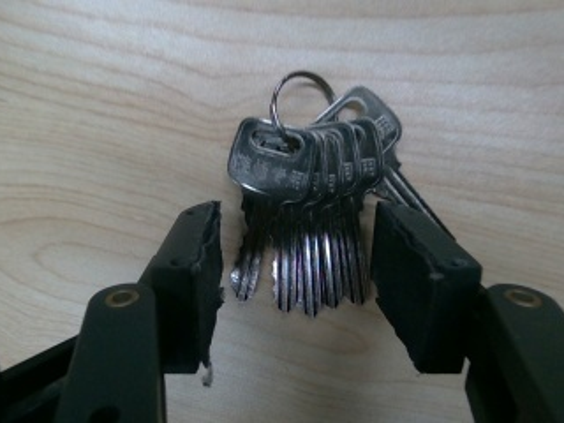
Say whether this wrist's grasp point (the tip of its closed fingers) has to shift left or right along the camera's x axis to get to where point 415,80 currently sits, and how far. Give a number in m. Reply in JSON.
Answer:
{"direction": "right", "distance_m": 0.031}

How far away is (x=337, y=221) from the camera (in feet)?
0.300

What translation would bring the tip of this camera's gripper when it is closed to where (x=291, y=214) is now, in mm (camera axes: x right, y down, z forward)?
(-2, -6, -22)

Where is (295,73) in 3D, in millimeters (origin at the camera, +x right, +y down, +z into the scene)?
(4, -38, 105)

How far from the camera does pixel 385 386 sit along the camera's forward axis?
113mm

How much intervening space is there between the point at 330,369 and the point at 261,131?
71 millimetres

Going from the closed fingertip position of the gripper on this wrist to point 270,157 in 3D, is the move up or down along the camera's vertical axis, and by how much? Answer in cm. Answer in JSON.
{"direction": "up", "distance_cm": 1.9}

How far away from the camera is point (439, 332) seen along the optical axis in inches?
2.80

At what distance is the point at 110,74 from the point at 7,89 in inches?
1.26

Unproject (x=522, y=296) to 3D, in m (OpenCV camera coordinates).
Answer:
(0.041, 0.015, 0.067)

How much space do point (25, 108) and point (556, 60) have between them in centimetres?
14.8

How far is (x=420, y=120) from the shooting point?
0.345ft

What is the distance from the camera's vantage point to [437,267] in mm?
68

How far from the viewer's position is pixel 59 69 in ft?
0.354

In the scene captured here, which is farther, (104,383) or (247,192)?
(247,192)

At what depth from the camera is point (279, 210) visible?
9.0cm

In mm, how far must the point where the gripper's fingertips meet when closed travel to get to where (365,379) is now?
47

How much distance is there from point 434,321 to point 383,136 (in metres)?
0.046

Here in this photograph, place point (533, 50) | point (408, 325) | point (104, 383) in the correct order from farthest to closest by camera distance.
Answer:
point (533, 50)
point (408, 325)
point (104, 383)

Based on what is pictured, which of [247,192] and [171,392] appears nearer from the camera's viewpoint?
[247,192]

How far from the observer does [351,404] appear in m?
0.114

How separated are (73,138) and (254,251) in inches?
2.56

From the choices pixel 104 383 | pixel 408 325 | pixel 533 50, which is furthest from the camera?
pixel 533 50

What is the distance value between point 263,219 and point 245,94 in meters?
0.038

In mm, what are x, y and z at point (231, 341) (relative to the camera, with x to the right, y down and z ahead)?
(-15, 39, 113)

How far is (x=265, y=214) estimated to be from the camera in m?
0.091
